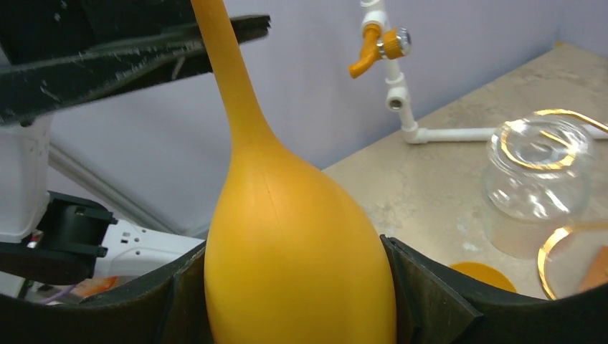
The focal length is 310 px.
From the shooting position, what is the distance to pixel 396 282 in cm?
10.8

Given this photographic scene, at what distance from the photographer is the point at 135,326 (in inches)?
2.37

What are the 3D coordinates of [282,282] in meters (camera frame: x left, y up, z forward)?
(0.008, -0.029, 0.085)

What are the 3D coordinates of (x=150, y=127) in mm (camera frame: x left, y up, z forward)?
(321, 99, 623)

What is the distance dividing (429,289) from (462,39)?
0.714 metres

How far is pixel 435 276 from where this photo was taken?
0.085 m

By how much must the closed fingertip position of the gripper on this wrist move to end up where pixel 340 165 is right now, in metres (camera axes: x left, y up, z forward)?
(-0.074, 0.051, 0.594)

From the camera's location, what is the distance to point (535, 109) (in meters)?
0.615

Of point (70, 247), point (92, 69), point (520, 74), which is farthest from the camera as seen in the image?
point (520, 74)

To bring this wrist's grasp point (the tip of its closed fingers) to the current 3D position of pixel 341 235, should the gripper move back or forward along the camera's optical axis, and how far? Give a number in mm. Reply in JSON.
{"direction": "back", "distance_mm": 55}

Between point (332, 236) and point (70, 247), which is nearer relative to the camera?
point (332, 236)

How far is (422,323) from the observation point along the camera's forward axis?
0.288 feet

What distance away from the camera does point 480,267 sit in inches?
13.12

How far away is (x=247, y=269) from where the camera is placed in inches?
3.37

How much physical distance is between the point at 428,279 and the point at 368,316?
0.022 meters

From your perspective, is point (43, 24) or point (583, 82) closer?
point (43, 24)

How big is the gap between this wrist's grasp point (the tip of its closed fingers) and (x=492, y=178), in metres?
0.151

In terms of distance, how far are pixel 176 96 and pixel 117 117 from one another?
120 millimetres

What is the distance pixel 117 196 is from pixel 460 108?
2.595ft

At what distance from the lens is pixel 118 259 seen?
0.387 metres

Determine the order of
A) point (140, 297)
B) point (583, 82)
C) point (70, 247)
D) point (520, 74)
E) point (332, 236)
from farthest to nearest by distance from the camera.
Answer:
point (520, 74) → point (583, 82) → point (70, 247) → point (332, 236) → point (140, 297)

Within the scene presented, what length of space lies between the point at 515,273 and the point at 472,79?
45.5 cm

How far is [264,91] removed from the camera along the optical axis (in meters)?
0.633

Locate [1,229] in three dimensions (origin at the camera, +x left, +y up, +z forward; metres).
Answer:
(0.312, -0.054, 0.312)

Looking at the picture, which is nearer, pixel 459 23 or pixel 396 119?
pixel 459 23

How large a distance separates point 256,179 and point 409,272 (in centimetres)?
5.6

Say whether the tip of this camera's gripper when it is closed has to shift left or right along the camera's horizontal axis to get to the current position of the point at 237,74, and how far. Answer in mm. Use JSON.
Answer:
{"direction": "left", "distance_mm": 18}
